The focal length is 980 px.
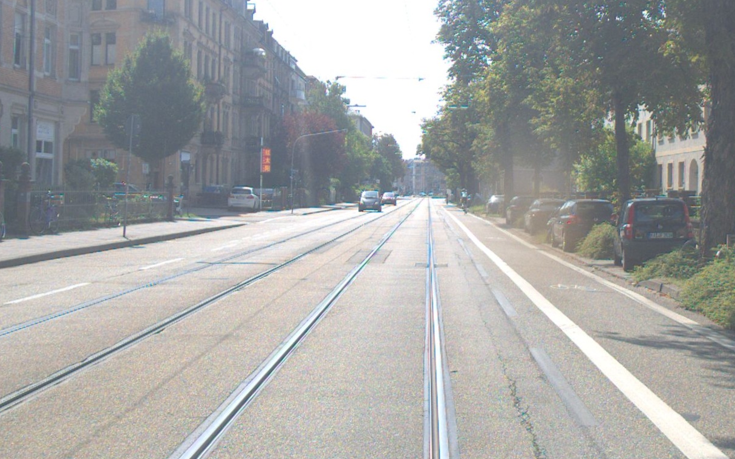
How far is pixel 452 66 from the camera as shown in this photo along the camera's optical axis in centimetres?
5753

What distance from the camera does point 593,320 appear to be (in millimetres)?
12314

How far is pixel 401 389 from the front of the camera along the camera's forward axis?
780cm

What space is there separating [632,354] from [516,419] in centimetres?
340

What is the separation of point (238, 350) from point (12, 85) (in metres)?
34.0

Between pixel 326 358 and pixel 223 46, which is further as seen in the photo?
pixel 223 46

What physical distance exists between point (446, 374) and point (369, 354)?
4.10ft

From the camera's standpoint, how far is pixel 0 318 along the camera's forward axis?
39.2 feet

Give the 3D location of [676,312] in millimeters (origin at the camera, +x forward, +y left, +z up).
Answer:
(13656, -4361, -1120)

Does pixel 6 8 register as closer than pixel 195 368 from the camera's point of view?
No

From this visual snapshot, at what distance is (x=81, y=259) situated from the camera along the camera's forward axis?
885 inches

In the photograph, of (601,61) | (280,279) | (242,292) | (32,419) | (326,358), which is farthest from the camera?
(601,61)

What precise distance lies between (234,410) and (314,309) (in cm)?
590

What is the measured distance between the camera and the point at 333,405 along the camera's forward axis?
289 inches

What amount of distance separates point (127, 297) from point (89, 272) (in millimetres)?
4406

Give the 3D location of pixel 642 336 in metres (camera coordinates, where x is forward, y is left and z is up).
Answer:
(11.05, -3.15, -1.17)

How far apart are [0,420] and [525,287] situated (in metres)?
10.7

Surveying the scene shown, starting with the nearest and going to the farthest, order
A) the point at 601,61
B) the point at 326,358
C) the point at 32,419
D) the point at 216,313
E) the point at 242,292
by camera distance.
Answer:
the point at 32,419
the point at 326,358
the point at 216,313
the point at 242,292
the point at 601,61

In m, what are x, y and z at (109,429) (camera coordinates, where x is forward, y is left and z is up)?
(6.36, 1.63, -1.21)

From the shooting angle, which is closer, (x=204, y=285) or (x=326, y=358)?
(x=326, y=358)

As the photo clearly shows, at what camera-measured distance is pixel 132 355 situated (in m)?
9.39

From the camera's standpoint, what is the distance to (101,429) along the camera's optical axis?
6392mm

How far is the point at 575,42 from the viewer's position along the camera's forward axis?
24757 mm
